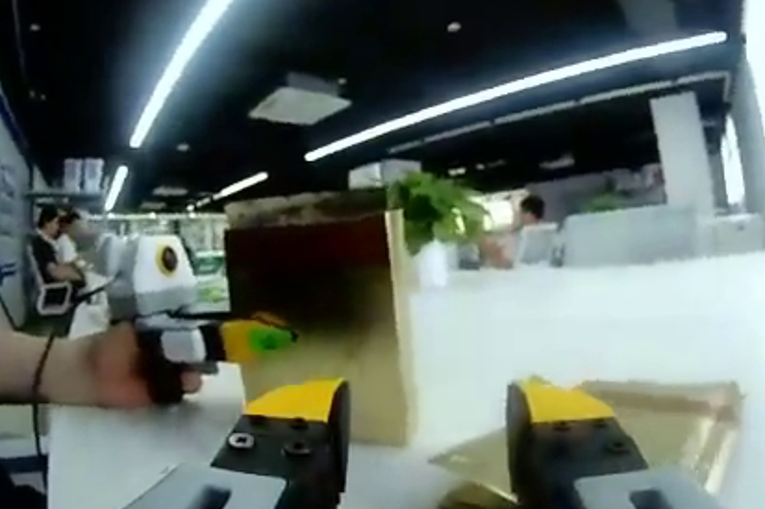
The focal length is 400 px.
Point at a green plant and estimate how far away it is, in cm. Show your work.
Pixel: (441, 211)
Opposite edges: (430, 174), (446, 240)
Size in pixels = √((446 − 430)² + (240 − 174)²) = 68 px
Physical size ≈ 17.7 cm
Distance = focal length × physical size / size in pixels = 400 × 17.7 / 68 = 104.1 cm
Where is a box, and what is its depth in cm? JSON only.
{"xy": [319, 261], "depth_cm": 24.6}
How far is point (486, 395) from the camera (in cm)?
30.5
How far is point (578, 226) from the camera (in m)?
1.236
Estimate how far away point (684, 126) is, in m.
4.713
